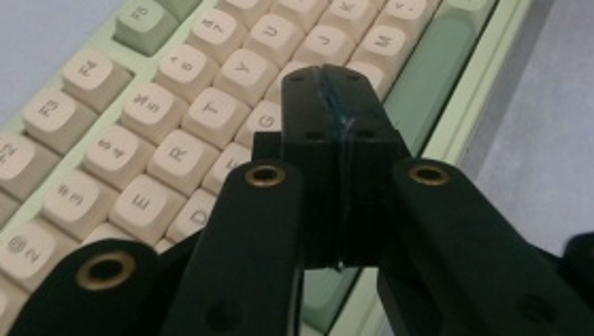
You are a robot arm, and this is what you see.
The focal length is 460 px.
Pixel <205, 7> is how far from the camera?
Approximately 0.177 metres.
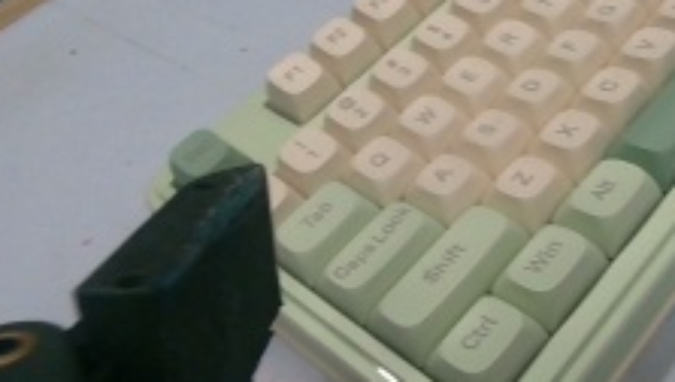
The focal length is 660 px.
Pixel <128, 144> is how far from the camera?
Approximately 0.289 metres.
